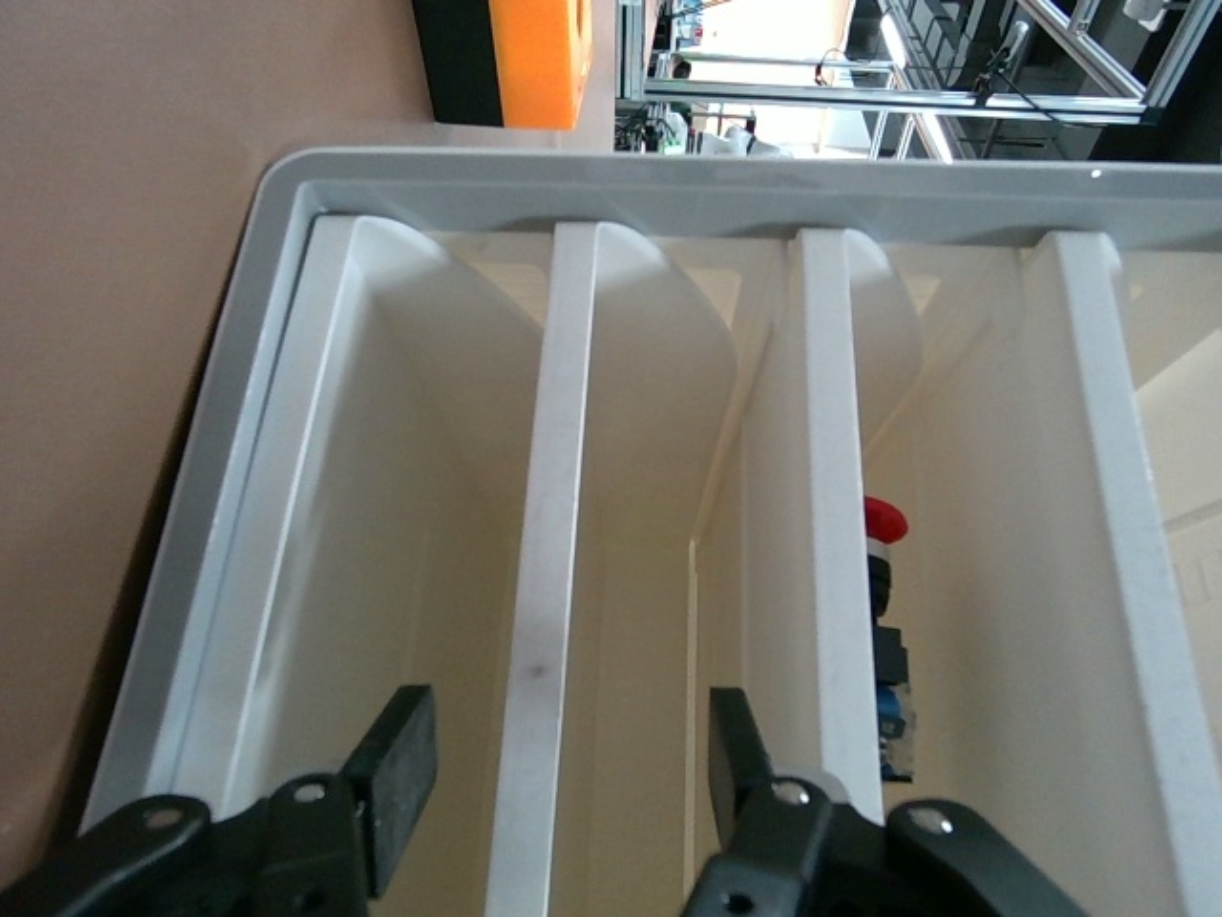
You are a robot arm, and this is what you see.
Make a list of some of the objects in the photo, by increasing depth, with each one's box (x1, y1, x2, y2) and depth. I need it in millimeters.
gray divided plastic bin: [88, 151, 1222, 917], 176 mm
red emergency stop button: [865, 497, 909, 544], 215 mm
orange and black box: [412, 0, 592, 130], 315 mm

